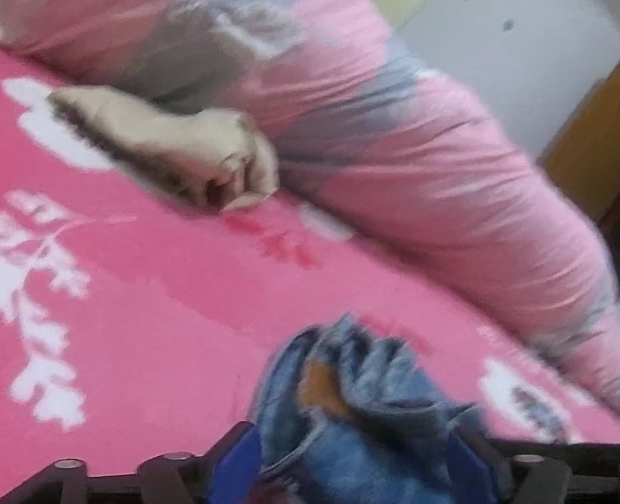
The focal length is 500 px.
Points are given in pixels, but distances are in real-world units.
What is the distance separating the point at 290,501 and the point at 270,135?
0.545 m

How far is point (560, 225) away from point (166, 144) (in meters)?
0.659

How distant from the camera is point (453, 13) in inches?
91.62

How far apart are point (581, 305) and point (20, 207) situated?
91.1 centimetres

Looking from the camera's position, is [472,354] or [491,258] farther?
[491,258]

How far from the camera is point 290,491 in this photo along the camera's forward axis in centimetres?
14.7

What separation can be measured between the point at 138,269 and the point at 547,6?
2797mm

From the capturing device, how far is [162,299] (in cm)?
26.1

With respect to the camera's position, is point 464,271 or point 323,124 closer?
point 323,124

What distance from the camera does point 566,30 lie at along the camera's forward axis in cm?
231.8

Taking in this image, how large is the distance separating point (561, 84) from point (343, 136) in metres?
2.346

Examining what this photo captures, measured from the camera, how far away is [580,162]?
2.303 metres

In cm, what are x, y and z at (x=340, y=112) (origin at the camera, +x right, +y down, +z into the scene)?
(3.7, -18.0, 62.3)

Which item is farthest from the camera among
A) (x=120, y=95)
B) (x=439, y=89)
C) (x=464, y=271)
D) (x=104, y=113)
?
(x=464, y=271)

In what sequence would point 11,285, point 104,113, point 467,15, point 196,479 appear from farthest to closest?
1. point 467,15
2. point 104,113
3. point 11,285
4. point 196,479

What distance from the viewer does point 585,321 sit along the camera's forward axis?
901 millimetres

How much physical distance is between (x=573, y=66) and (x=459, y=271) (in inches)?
89.75

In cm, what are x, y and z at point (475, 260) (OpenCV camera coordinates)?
(26.1, 1.0, 75.9)

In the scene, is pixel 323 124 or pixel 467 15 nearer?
pixel 323 124

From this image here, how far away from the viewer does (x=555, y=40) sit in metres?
2.340

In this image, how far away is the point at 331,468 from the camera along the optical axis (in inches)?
5.76

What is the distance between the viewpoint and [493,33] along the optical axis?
235.3 centimetres

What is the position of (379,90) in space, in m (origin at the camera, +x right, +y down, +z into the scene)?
(0.087, -0.214, 0.629)
